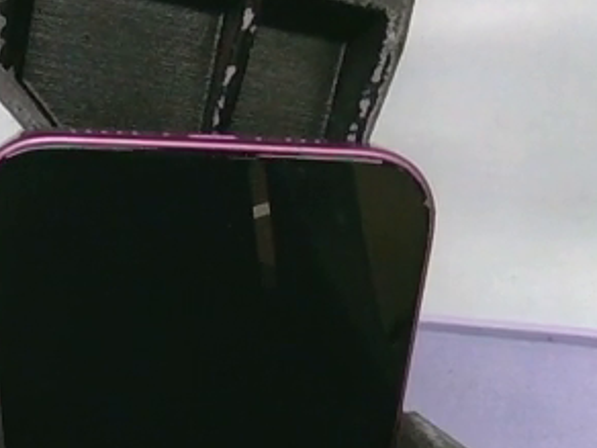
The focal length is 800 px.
please estimate depth for pixel [272, 33]
Measure in millimetres. A rough figure will do. Answer: 132
From this vantage point, how far off is pixel [281, 238] in millimetres? A rough figure will do. Answer: 125
camera to pixel [569, 422] distance pls
Measure in millimetres. A rough figure will do. Answer: 291
how much behind pixel [301, 320] is pixel [497, 37]
Measure in millimetres. A rough figure will do. Answer: 215
What is the true 3D distance from pixel [176, 363] to pixel [497, 37] in millimetres? A rough figure will do. Answer: 258
Pixel [217, 385] — depth in millimetres? A rough figure will do. Answer: 128
Let me know the depth of pixel [176, 363]. Measure in millimetres. A rough figure will do. Answer: 126
What is the true 3D distance from pixel [217, 385] to pixel [569, 422] in millimetres? A rough figure will do. Answer: 202
